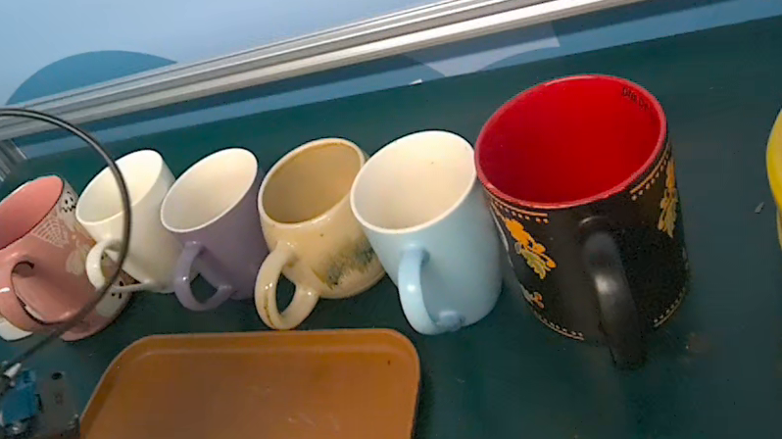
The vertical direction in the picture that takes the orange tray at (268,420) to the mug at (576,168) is up.
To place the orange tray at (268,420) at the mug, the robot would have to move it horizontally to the right in the image.
